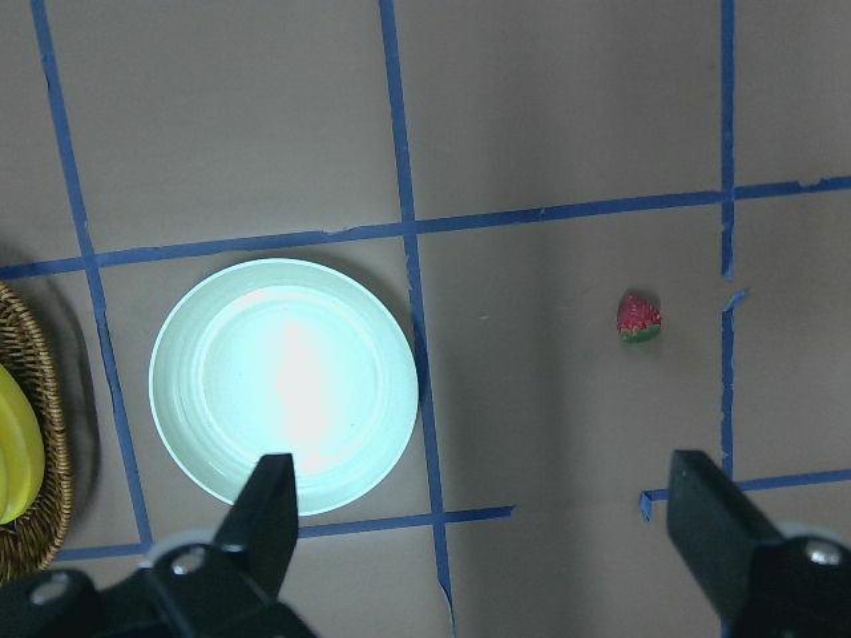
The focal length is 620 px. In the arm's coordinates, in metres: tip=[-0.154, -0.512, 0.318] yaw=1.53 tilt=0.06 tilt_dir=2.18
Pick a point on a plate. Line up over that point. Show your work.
Plate: pixel (279, 355)
Spot straight below the gripper: (442, 296)
Gap right in the picture ≈ -0.123 m
Gap up in the picture ≈ -0.042 m
Picture right, in the arm's axes = (cos(yaw), sin(yaw)) = (cos(1.53), sin(1.53)) = (0.041, 0.999)
Picture up, in the arm's axes = (-sin(yaw), cos(yaw)) = (-0.999, 0.041)
Move = gap right × picture right + gap up × picture up = -0.123 × (0.041, 0.999) + (-0.042) × (-0.999, 0.041) = (0.037, -0.125) m
New position = tip + move = (-0.154, -0.512) + (0.037, -0.125) = (-0.117, -0.637) m
Distance to move = √(0.037² + (-0.125)²) = 0.130 m
Lined up before the move (within 0.02 m)? 0.130 ≥ 0.02, so no
